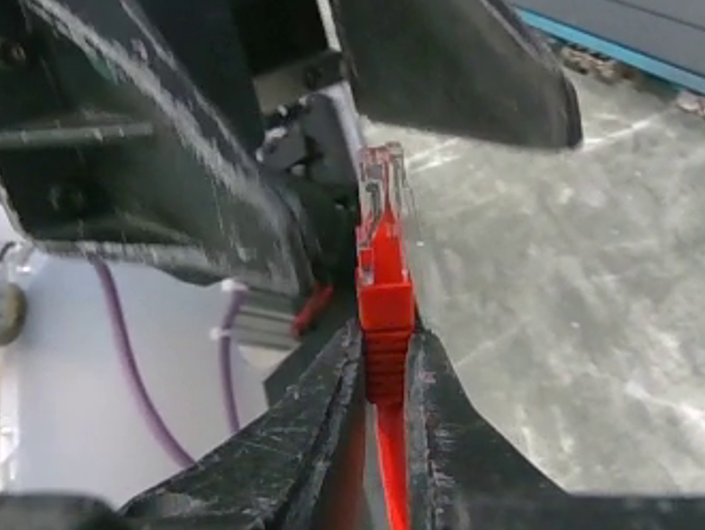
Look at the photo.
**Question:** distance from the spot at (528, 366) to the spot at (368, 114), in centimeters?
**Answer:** It comes to 21.0 centimeters.

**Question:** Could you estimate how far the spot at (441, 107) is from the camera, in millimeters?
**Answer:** Its depth is about 175 millimeters.

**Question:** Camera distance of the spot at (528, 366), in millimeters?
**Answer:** About 379 millimeters.

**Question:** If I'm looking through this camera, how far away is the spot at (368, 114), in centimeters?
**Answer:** 20.2 centimeters from the camera.

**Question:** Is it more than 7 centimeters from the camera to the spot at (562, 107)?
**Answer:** Yep.

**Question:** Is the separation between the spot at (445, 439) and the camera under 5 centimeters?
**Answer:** Nope.

